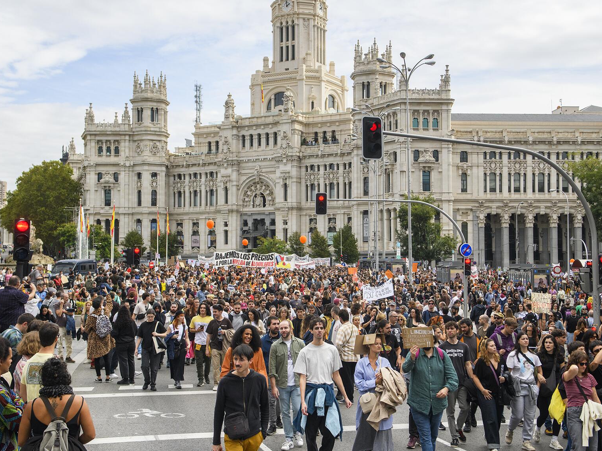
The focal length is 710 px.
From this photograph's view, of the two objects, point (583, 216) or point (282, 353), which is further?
point (583, 216)

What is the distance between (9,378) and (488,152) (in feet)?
242

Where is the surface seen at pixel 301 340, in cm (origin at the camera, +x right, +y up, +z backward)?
(1, -174, -1079)

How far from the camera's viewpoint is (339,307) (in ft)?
56.8

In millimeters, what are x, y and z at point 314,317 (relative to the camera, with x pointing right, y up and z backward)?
(193, -1305, -10084)

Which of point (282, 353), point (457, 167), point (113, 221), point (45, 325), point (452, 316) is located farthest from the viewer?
point (457, 167)

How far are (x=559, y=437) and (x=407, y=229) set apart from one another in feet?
162

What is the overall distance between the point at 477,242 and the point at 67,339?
6367 cm

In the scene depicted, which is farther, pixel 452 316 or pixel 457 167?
pixel 457 167

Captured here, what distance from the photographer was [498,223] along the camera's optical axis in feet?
260

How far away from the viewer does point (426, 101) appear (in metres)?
73.8

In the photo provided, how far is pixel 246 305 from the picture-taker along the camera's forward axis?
17.9m

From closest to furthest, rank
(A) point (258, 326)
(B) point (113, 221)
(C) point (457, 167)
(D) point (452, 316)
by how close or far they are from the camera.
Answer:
1. (A) point (258, 326)
2. (D) point (452, 316)
3. (B) point (113, 221)
4. (C) point (457, 167)

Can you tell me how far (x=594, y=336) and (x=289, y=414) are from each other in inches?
184

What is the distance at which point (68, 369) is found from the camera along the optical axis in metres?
17.5

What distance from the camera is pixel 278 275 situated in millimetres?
39081

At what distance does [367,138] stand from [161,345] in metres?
6.49

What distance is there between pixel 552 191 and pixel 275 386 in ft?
239

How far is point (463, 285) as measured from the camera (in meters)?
24.0

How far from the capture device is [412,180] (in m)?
74.4

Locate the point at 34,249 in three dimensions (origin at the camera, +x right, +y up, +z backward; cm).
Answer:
(-2561, -231, -6938)

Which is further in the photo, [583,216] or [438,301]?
[583,216]

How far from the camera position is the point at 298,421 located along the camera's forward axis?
10.5 m
